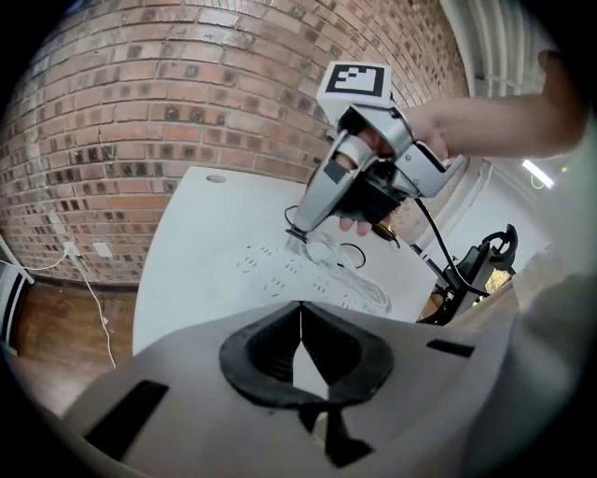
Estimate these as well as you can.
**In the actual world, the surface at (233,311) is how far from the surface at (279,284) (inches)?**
Straight-line distance, the surface at (233,311) to the surface at (279,284): 2.4in.

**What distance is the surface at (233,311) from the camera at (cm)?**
From where the picture was taken, the surface at (233,311) is about 13.6cm away.

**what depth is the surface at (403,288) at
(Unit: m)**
The surface at (403,288) lies at roughly 0.288m from the camera.

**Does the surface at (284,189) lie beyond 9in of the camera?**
Yes.

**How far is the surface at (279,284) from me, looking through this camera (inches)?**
The range from the camera to the surface at (279,284) is 6.3in.

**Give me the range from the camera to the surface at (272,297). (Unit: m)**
The surface at (272,297) appears at a camera distance of 0.149m.

